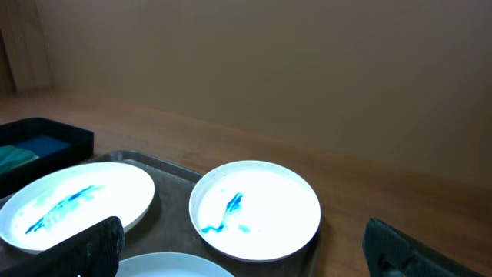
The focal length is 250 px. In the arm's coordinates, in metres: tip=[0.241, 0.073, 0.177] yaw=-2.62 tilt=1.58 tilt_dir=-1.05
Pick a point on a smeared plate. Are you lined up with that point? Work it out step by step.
Smeared plate: pixel (255, 210)
Spot straight below the gripper: below the picture
Gap right in the picture ≈ 0.033 m
Gap up in the picture ≈ 0.218 m
Picture right, in the arm's axes = (cos(yaw), sin(yaw)) = (cos(-2.62), sin(-2.62)) = (-0.867, -0.498)
Picture up, in the arm's axes = (-sin(yaw), cos(yaw)) = (0.498, -0.867)
Move = gap right × picture right + gap up × picture up = 0.033 × (-0.867, -0.498) + 0.218 × (0.498, -0.867) = (0.080, -0.205) m
Target = tip + move = (0.241, 0.073) + (0.080, -0.205) = (0.321, -0.132) m
Length of the move = √(0.080² + (-0.205)²) = 0.220 m
Lined up (within 0.02 m)? 0.220 ≥ 0.02, so no
